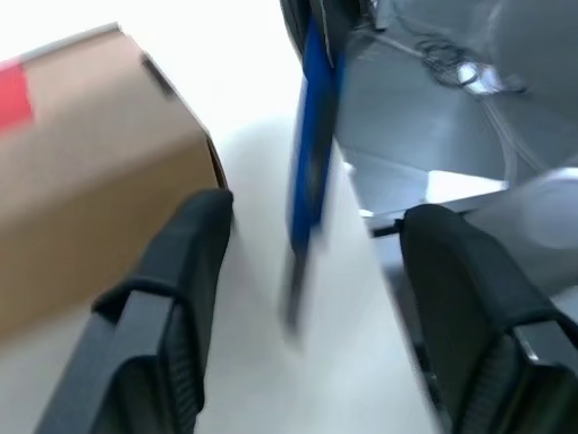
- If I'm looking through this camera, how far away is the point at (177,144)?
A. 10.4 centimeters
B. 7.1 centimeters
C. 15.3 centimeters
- C.
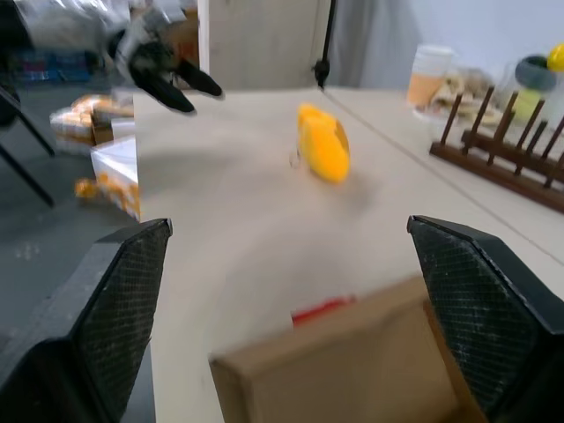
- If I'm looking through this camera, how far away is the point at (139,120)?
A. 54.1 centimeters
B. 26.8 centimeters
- A.
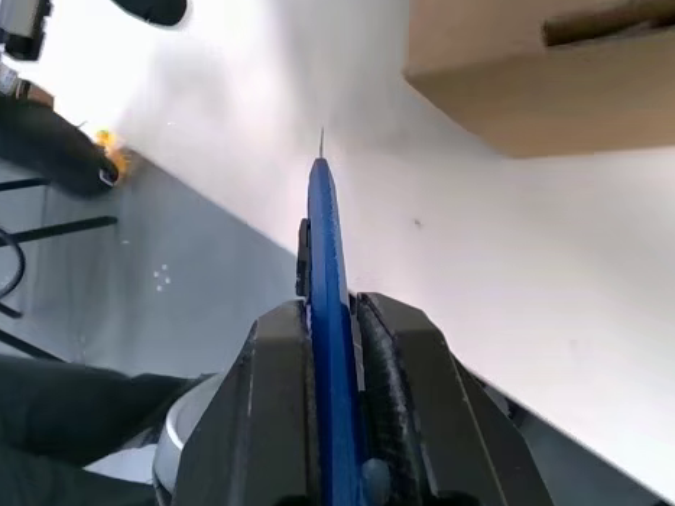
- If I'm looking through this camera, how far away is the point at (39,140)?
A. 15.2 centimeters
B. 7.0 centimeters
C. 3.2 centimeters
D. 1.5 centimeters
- A.
